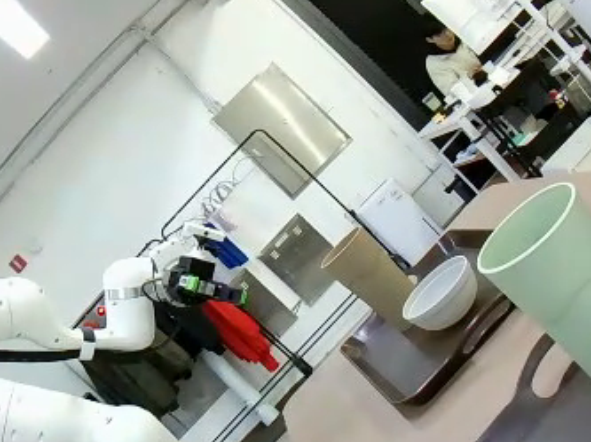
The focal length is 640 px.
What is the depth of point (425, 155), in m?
4.56
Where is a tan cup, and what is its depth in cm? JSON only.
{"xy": [357, 261], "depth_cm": 91.0}
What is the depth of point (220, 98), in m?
4.35
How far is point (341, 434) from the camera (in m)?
0.88
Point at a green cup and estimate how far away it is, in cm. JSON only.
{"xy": [551, 256], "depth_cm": 37.0}
